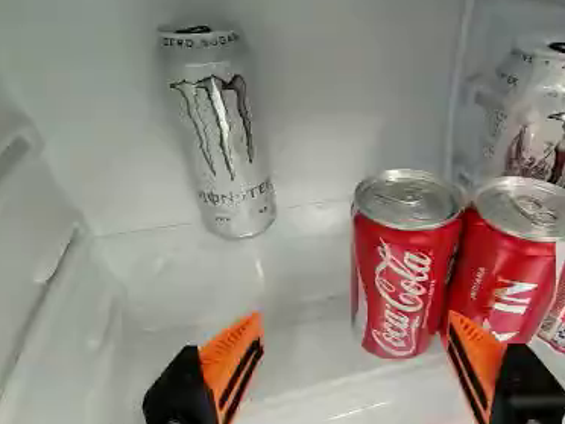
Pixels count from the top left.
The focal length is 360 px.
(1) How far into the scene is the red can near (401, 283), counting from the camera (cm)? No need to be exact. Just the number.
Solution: 17
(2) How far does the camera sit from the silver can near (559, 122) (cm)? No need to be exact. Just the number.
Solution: 18
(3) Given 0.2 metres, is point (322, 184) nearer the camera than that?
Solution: no
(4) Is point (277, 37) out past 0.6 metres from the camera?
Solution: no
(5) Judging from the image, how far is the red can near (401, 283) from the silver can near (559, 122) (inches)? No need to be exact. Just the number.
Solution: 5
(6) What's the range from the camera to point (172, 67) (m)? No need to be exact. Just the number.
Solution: 0.27
